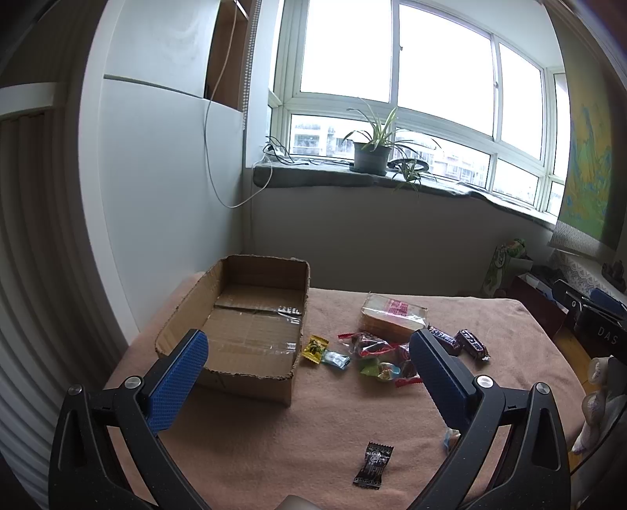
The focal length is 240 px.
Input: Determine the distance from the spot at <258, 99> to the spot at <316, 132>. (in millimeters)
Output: 718 millimeters
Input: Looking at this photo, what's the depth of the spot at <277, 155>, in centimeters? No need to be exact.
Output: 105 centimeters
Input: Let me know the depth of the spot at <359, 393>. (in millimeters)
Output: 269 millimeters
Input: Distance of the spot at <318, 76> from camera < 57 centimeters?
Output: nope
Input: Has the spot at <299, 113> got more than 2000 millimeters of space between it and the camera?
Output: nope
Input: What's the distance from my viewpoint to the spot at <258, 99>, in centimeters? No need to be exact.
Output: 80 centimeters
